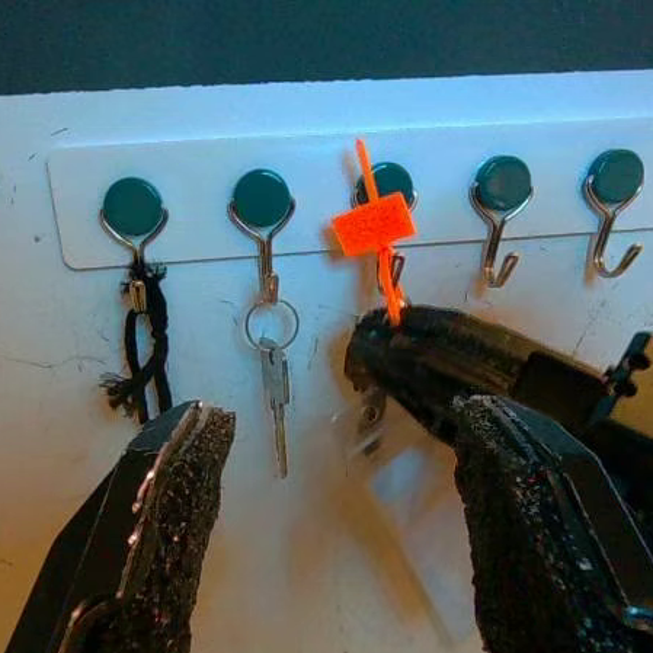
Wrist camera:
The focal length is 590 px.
To drag the orange-tagged key located at x=367, y=229 across to the silver key located at x=277, y=381, does it go up or down in the image? -> down
Quick one: the orange-tagged key located at x=367, y=229 wider than 2.7 cm? -> nope
